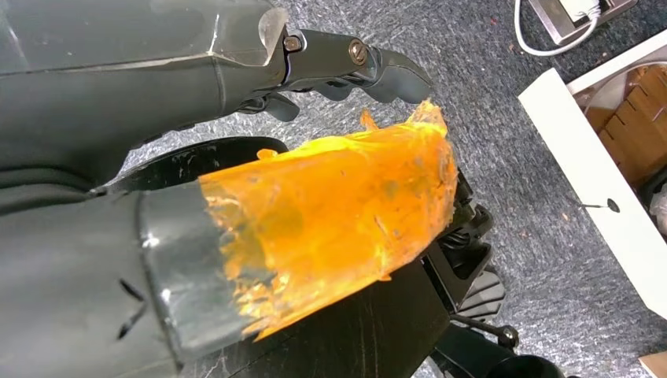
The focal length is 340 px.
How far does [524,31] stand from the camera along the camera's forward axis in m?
0.48

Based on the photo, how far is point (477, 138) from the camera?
1.661 feet

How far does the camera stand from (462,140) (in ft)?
1.68

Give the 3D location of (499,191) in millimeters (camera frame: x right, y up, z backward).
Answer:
(246, 0, -503)

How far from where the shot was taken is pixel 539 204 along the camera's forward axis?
0.49m

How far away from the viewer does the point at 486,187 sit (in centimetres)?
50.7

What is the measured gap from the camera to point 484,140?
0.50 metres

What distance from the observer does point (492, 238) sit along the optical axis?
1.671ft

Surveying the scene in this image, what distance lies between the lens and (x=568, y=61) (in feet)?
1.53

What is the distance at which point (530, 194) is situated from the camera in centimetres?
49.1
